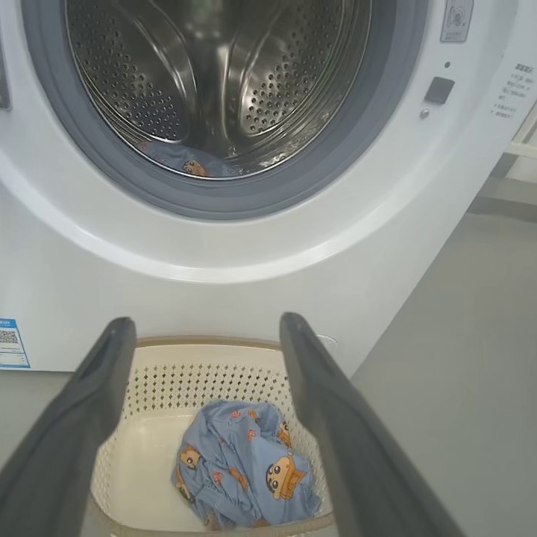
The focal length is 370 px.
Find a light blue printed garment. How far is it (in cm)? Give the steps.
Location: (242, 479)
Edges: (175, 469), (303, 457)
Apparent size = sqrt((303 - 175)**2 + (469 - 457)**2) = 129 px
Actual size ~ 15.4 cm
Depth = focal length * actual size / apparent size = 370 * 15.4 / 129 = 44.2 cm
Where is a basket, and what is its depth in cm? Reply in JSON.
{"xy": [186, 374], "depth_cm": 50.4}
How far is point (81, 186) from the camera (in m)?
0.363
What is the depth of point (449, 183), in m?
0.375
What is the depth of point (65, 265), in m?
0.408
